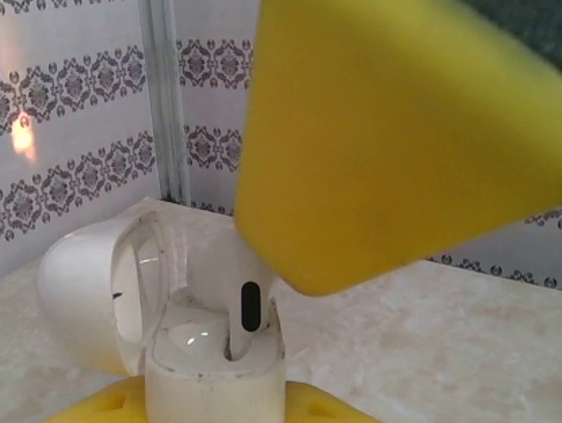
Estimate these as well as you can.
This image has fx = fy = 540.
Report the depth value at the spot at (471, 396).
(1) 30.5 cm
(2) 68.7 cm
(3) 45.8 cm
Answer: 3
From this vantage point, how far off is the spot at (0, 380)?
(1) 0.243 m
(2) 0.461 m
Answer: 2
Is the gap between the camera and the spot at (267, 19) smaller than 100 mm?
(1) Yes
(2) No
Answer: 1
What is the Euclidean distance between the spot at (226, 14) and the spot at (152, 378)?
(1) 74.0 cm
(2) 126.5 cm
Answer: 1
